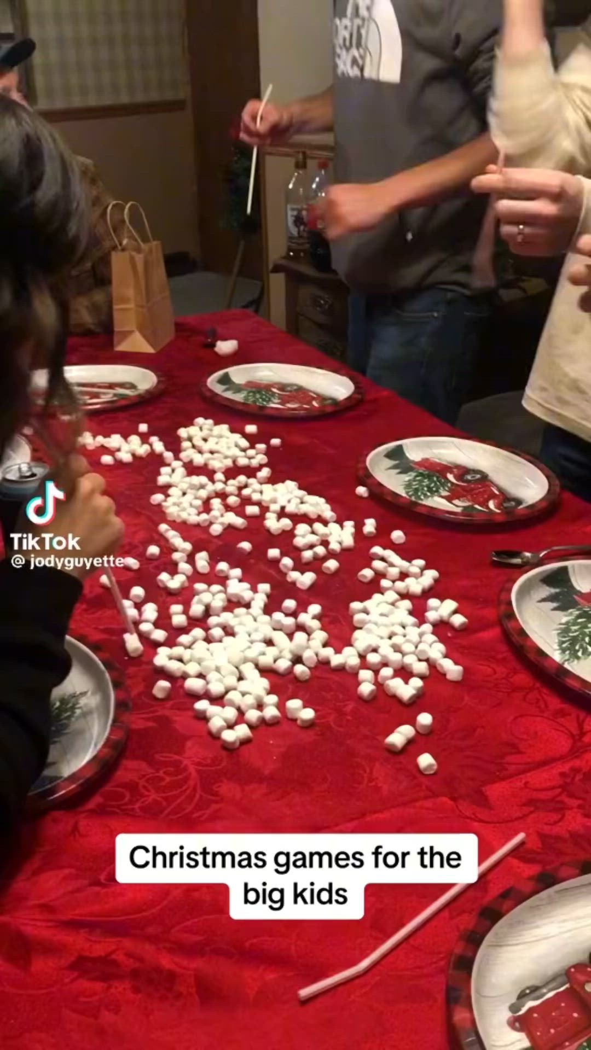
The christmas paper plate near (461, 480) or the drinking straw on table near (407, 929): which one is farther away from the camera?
the christmas paper plate
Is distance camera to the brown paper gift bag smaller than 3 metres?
yes
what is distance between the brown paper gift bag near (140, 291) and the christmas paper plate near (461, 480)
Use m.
approximately 0.73 metres
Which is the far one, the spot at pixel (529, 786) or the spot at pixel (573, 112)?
the spot at pixel (573, 112)
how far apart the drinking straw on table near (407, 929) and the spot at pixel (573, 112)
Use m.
approximately 0.97 metres
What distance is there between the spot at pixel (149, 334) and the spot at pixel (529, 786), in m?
approximately 1.18 metres
